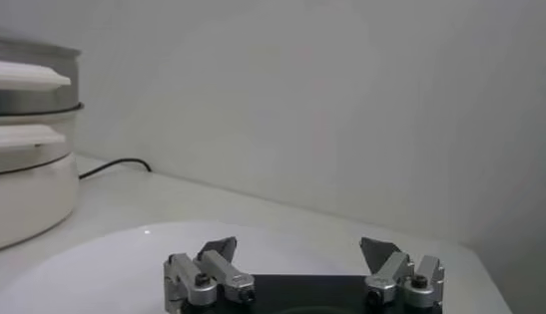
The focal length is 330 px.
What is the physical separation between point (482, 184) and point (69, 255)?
540 mm

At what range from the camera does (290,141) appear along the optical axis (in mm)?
580

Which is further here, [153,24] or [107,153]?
[107,153]

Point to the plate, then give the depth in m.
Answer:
[81,270], 0.307 m

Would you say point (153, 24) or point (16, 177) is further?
point (153, 24)

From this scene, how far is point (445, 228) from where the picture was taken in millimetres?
516

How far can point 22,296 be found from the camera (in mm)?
260

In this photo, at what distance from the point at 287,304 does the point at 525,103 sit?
1.587 feet

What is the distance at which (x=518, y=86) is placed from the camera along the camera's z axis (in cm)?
44.9

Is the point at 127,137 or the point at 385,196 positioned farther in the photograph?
the point at 127,137

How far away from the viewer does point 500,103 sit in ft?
1.508

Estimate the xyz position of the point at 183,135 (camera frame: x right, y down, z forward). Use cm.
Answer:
(-17.5, -4.3, 65.8)

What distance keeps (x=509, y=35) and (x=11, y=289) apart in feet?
2.029

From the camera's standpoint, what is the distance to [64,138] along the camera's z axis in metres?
0.353

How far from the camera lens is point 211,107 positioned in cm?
62.5

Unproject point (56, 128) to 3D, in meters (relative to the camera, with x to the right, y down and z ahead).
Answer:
(-0.244, -0.032, 0.380)

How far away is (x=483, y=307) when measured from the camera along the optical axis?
0.358 metres

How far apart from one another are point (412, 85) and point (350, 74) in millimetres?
95
